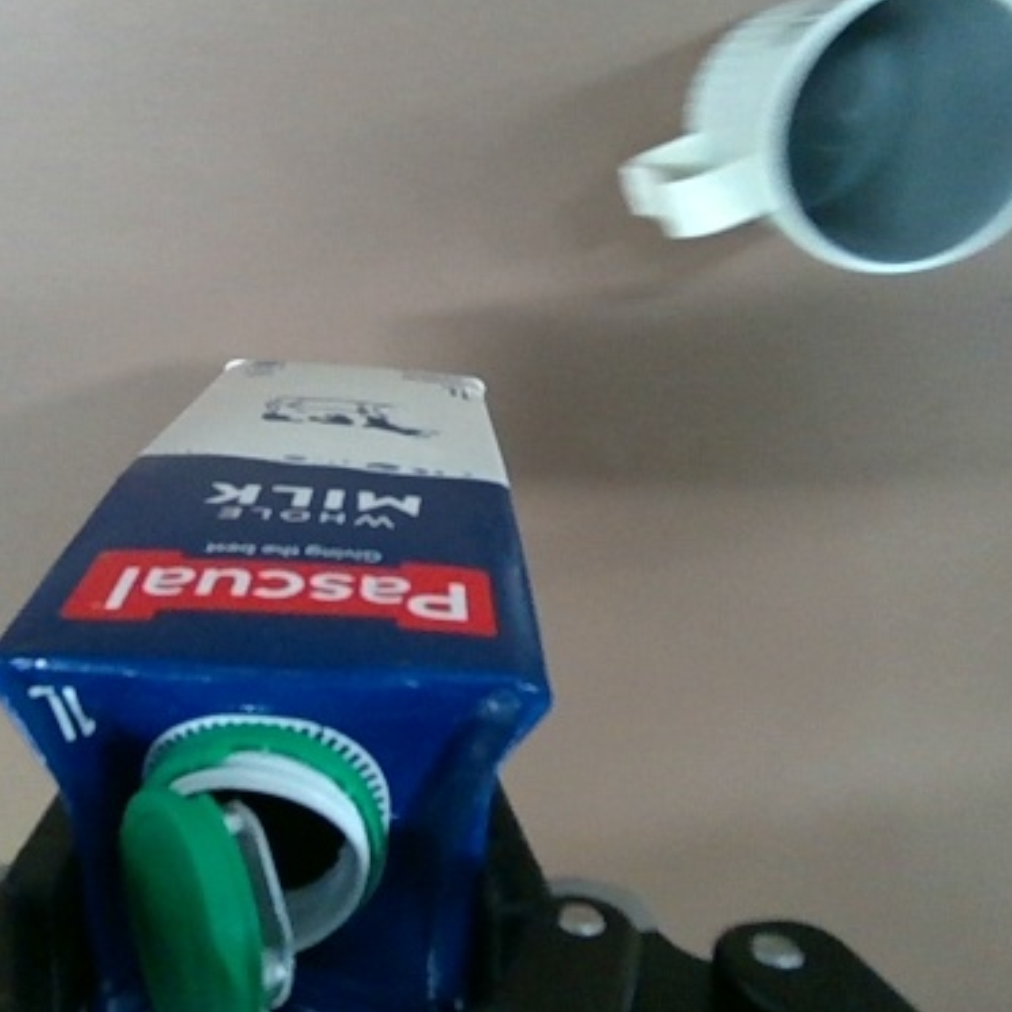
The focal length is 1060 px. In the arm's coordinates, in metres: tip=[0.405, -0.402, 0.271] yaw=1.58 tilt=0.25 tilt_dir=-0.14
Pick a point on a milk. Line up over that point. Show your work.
Milk: pixel (292, 665)
Spot straight below the gripper: (287, 856)
Error right in the image ≈ 0.005 m
Error up in the image ≈ 0.050 m
Image right, in the arm's axes = (cos(yaw), sin(yaw)) = (cos(1.58), sin(1.58)) = (-0.009, 1.000)
Image up, in the arm's axes = (-sin(yaw), cos(yaw)) = (-1.000, -0.009)
Move = error right × image right + error up × image up = 0.005 × (-0.009, 1.000) + 0.050 × (-1.000, -0.009) = (-0.050, 0.005) m
New position = tip + move = (0.405, -0.402) + (-0.050, 0.005) = (0.355, -0.397) m
Distance to move = √((-0.050)² + 0.005²) = 0.050 m
Already lined up (within 0.02 m)? 0.050 ≥ 0.02, so no
